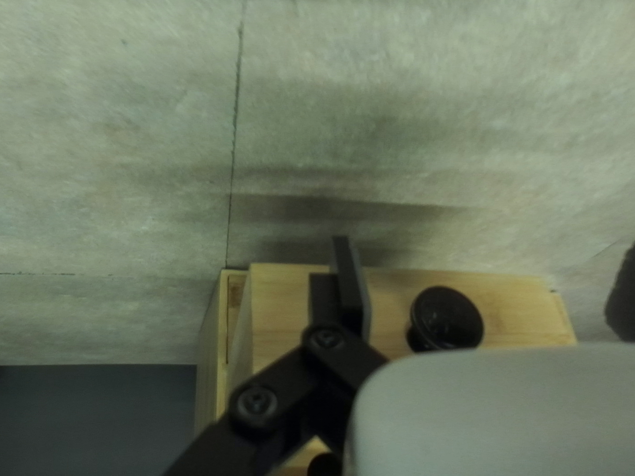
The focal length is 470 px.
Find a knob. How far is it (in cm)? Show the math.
Pixel: (448, 317)
Endpoints: (410, 320), (481, 315)
Apparent size = √((481 - 410)² + (320 - 315)²) = 71 px
Actual size ≈ 3.1 cm
Depth = focal length × actual size / apparent size = 470 × 3.1 / 71 = 20.5 cm
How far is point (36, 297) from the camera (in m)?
0.429
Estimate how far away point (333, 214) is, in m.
0.319
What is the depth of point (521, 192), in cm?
30.5
